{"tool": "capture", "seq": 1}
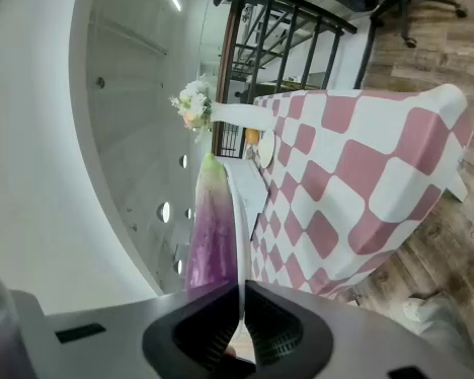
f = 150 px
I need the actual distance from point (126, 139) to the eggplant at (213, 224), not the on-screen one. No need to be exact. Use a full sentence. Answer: The real-world distance between point (126, 139) and the eggplant at (213, 224) is approximately 3763 millimeters.
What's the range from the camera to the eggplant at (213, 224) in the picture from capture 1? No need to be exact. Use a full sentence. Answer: Looking through the camera, the eggplant at (213, 224) in the picture from capture 1 is about 112 millimeters away.
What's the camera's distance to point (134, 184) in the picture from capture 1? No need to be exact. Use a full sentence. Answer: The camera is separated from point (134, 184) in the picture from capture 1 by 3392 millimeters.
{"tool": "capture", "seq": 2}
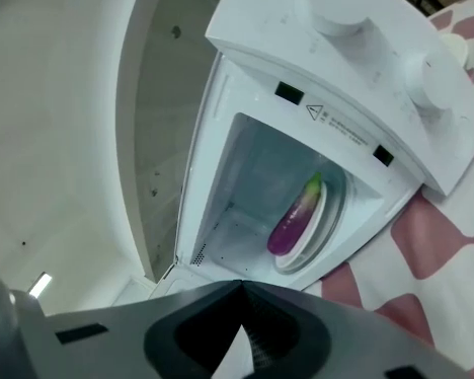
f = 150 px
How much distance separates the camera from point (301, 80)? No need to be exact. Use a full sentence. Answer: The distance from the camera to point (301, 80) comes out to 95 millimeters.
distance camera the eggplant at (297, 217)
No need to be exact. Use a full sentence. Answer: The eggplant at (297, 217) sits 252 millimeters from the camera.
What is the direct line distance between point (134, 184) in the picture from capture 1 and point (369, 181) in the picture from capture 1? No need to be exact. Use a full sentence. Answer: Between point (134, 184) in the picture from capture 1 and point (369, 181) in the picture from capture 1, the distance is 4178 millimeters.
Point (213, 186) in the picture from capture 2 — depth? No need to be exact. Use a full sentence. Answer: The photo places point (213, 186) in the picture from capture 2 at a depth of 179 millimeters.
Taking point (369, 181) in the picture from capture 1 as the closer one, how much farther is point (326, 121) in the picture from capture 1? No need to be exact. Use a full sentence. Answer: The difference in camera distance, point (326, 121) in the picture from capture 1 minus point (369, 181) in the picture from capture 1, is 95 millimeters.
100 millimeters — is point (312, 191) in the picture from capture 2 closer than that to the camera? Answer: No
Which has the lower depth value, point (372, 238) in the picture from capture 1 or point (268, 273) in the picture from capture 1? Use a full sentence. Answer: Of point (268, 273) in the picture from capture 1 and point (372, 238) in the picture from capture 1, the one nearer the lens is point (372, 238) in the picture from capture 1.
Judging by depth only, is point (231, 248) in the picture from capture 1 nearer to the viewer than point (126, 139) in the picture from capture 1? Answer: Yes
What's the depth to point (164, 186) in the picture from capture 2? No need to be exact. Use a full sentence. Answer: Along the camera's viewing axis, point (164, 186) in the picture from capture 2 is 3363 millimeters out.
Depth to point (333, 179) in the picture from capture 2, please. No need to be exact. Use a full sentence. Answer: Seen from the camera, point (333, 179) in the picture from capture 2 lies at a depth of 251 millimeters.
